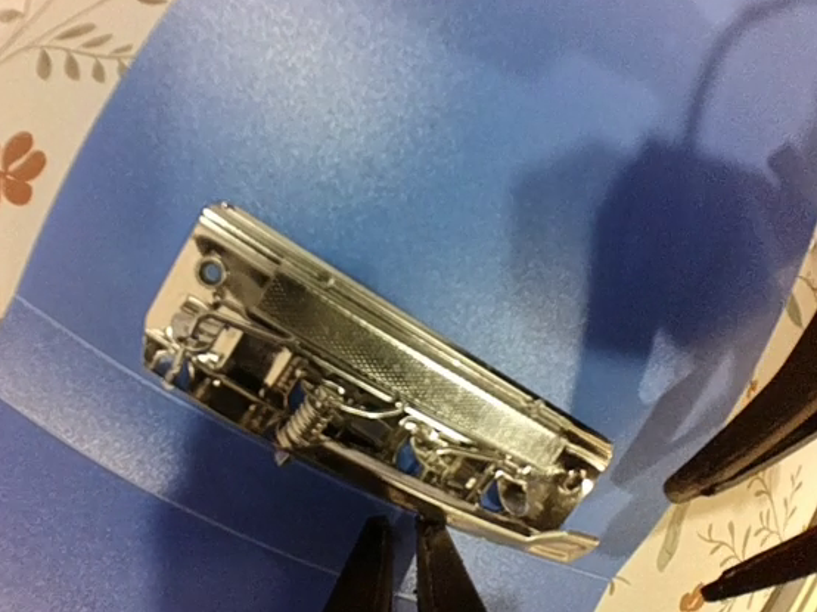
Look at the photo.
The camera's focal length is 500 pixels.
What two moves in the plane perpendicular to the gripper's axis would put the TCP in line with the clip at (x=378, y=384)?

left 5 millimetres, then up 32 millimetres

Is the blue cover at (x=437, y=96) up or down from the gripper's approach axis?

up

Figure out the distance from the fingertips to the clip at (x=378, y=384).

34 millimetres

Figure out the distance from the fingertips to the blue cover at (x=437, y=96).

93 millimetres

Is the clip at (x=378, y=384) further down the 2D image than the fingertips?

no

